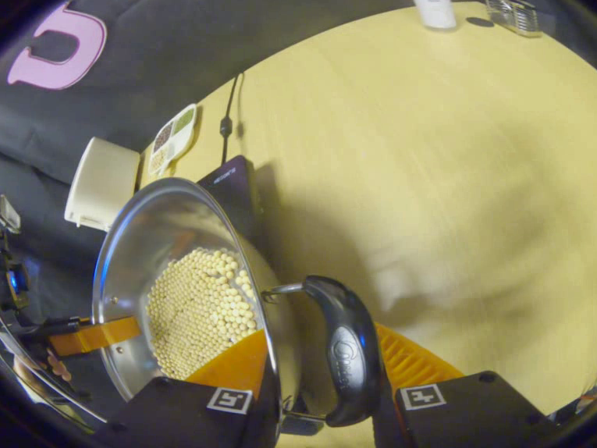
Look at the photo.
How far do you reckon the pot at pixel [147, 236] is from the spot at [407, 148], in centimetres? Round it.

about 32 centimetres

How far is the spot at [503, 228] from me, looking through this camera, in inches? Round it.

about 7 inches

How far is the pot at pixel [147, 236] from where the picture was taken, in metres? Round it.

about 0.26 metres

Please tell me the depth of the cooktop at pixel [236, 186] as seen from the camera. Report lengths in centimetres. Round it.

about 28 centimetres

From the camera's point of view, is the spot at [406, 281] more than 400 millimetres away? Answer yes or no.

no

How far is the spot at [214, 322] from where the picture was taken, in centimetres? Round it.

about 22 centimetres

